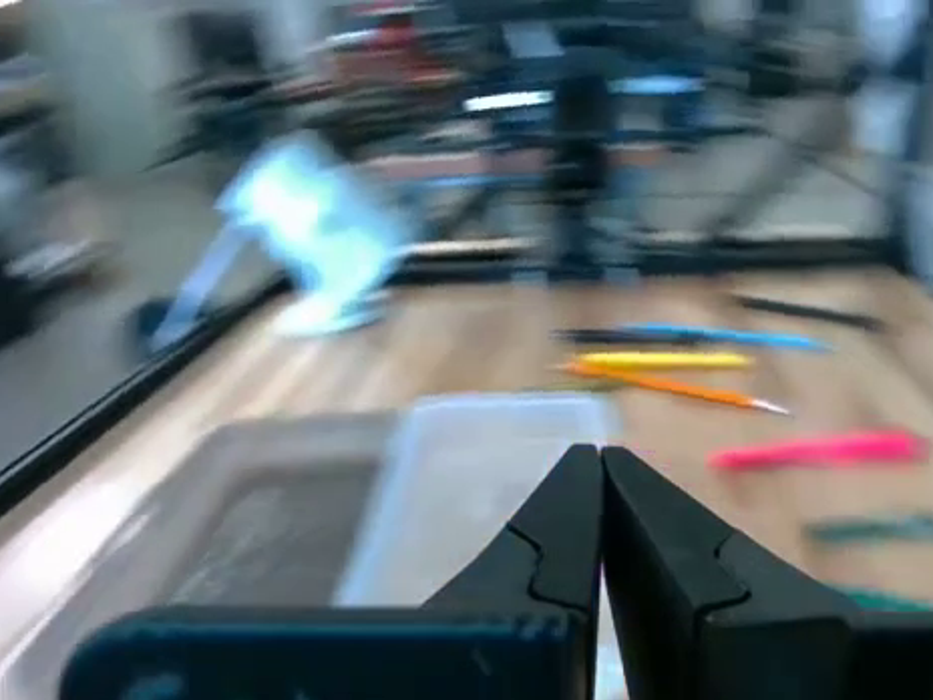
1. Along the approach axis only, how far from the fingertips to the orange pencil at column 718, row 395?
~37 centimetres
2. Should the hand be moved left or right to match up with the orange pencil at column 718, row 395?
right
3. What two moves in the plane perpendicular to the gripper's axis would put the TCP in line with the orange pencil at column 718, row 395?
right: 12 centimetres / down: 13 centimetres
